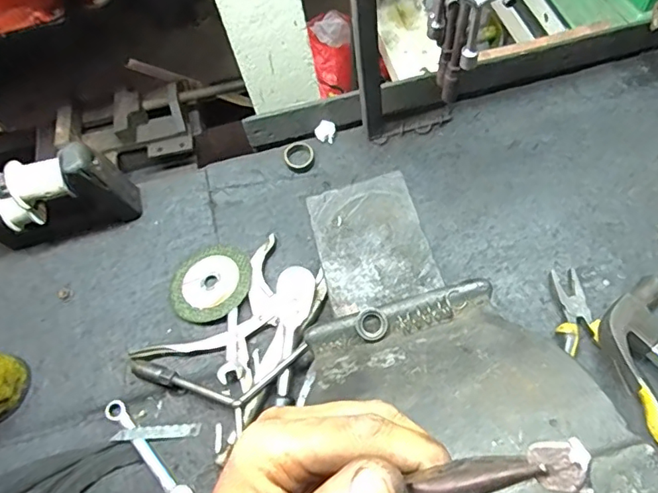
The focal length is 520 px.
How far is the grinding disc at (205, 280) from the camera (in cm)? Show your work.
Opposite edges: (170, 285), (250, 285)
Real span ≈ 9.4 cm
Span in pixels = 250 - 170 = 80 px
Distance from the camera = focal length × real span / span in pixels = 520 × 9.4 / 80 = 61.1 cm
